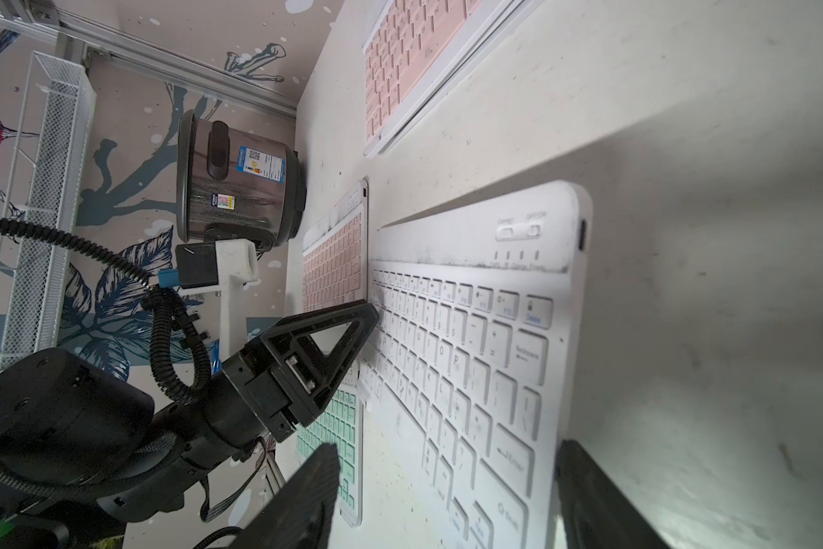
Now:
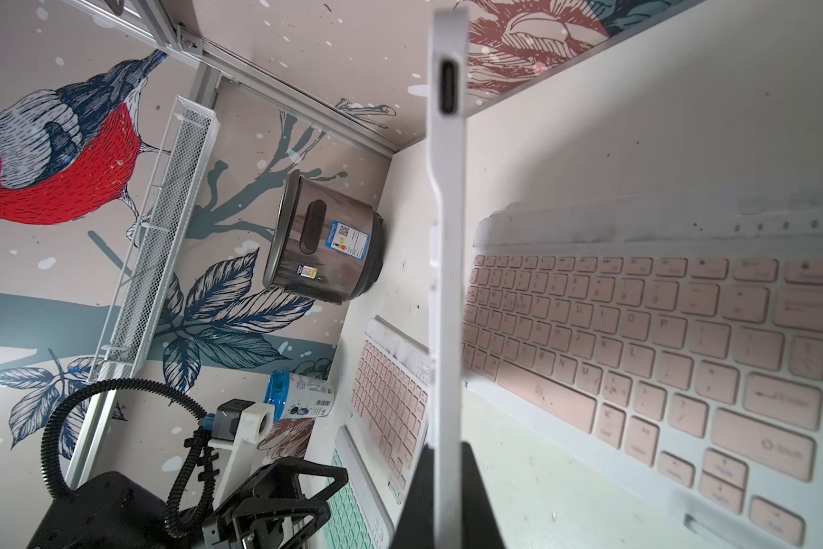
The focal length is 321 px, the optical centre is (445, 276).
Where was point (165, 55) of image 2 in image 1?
[16, 34]
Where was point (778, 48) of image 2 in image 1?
out of view
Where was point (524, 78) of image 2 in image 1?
out of view
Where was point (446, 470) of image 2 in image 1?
moved
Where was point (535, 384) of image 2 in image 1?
[426, 64]
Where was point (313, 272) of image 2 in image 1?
[231, 201]
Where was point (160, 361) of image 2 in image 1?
hidden
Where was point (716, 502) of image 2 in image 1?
out of view
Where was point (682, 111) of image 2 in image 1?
out of view
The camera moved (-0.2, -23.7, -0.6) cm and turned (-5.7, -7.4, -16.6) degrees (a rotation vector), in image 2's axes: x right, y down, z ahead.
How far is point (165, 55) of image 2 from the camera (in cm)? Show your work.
Same point in image 1: (16, 34)
Lens distortion: small, but non-square pixels can throw off triangulation
Depth by eye ≈ 56.0 cm
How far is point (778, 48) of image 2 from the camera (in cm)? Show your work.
Same point in image 1: out of view, so can't triangulate
Depth by eye ≈ 16.8 cm
